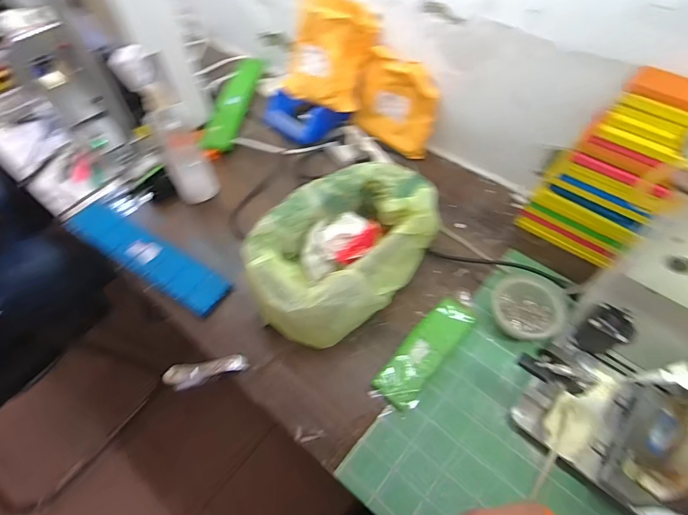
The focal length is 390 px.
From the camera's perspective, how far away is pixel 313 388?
540 millimetres

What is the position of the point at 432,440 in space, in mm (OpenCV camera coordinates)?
(113, 232, 494)

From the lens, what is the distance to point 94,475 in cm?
106.3

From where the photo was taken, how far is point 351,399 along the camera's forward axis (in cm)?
53.2

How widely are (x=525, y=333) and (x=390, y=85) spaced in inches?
19.63

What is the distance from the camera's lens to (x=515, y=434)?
49.6 centimetres

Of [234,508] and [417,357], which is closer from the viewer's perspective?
[417,357]

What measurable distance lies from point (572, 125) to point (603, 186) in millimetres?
123

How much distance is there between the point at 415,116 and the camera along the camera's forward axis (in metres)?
0.736

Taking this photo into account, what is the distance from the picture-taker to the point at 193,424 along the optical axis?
1142mm

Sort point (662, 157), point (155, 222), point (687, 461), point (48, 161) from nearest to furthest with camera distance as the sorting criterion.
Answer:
point (687, 461) < point (662, 157) < point (155, 222) < point (48, 161)

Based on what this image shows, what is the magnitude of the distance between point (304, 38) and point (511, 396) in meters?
0.684

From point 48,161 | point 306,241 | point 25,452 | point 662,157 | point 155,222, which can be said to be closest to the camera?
point 662,157

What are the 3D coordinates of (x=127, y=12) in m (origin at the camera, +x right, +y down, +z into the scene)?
(-0.346, -0.392, 0.623)

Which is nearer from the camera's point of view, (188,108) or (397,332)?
(397,332)

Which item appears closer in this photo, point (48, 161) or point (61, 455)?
point (48, 161)

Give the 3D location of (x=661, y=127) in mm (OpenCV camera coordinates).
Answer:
(373, -153, 459)

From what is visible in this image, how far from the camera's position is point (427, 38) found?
0.662 meters

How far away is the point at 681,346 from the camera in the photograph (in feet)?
1.440

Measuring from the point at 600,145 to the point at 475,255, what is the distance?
230 millimetres

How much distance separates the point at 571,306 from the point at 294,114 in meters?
0.624

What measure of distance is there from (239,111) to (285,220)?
0.429m

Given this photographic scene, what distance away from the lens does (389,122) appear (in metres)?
0.772
